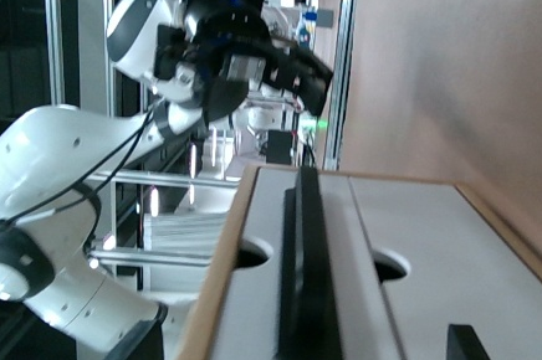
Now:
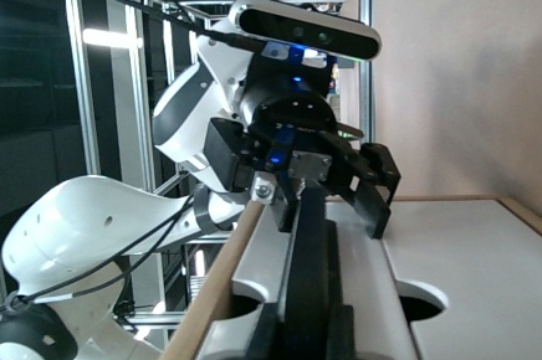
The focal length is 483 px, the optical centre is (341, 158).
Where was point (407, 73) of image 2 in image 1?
[387, 49]
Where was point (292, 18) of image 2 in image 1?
moved
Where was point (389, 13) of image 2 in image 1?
out of view
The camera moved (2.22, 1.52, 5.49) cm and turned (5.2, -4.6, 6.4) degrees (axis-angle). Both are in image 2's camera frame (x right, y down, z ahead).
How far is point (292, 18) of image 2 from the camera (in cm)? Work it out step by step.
Same point in image 1: it moved, so can't triangulate
Depth by eye: about 31.1 cm
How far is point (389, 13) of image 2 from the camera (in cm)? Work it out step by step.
Same point in image 1: out of view, so can't triangulate
Depth by eye: about 104.4 cm
